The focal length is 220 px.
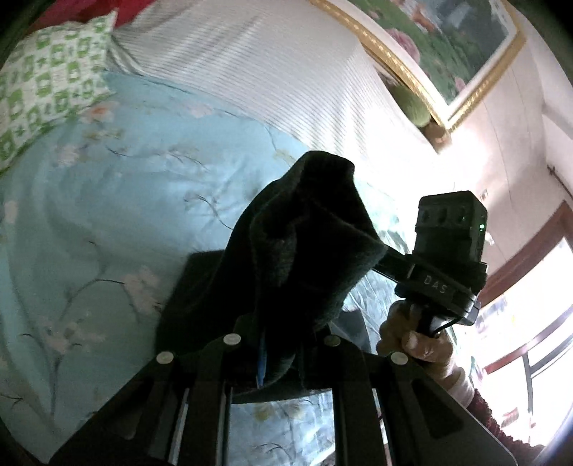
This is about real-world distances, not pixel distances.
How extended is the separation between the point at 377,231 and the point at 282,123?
16.46 inches

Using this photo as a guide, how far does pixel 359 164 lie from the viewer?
656 mm

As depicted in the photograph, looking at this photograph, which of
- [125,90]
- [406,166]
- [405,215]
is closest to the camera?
[125,90]

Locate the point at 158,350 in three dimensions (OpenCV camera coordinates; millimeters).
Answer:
(-126, 111, 179)

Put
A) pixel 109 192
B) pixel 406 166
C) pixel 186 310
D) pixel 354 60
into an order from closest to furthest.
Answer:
pixel 186 310
pixel 109 192
pixel 354 60
pixel 406 166

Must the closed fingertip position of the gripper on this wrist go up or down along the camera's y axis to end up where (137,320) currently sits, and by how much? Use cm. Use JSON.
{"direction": "down", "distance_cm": 4.9}

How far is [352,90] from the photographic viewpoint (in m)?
0.470

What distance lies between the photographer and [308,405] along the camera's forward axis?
0.229m

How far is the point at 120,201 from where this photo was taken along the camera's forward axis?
0.242 metres

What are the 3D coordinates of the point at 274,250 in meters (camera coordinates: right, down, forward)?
(-0.003, 0.004, 0.083)

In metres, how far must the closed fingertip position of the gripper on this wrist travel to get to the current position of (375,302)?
0.369

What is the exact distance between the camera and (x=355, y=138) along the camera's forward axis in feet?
1.906

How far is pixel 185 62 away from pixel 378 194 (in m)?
0.721

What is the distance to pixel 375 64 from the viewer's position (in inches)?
21.01

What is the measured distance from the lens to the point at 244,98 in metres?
0.468

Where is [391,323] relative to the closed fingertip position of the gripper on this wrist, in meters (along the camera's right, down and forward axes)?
(0.099, 0.040, 0.041)

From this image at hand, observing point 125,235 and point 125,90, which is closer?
point 125,235

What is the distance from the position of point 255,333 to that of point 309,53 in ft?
1.885

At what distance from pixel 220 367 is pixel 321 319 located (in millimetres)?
47

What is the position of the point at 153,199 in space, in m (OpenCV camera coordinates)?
(-0.186, -0.059, 0.278)

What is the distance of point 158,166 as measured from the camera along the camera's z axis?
0.310 meters

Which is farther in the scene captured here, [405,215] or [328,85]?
[405,215]

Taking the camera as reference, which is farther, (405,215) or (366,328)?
(405,215)

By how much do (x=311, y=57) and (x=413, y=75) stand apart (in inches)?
20.36

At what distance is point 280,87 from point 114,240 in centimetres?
49.1

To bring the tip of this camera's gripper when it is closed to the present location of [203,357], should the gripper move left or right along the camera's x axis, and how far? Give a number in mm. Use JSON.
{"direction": "left", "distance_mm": 29}

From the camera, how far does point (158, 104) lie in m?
0.365
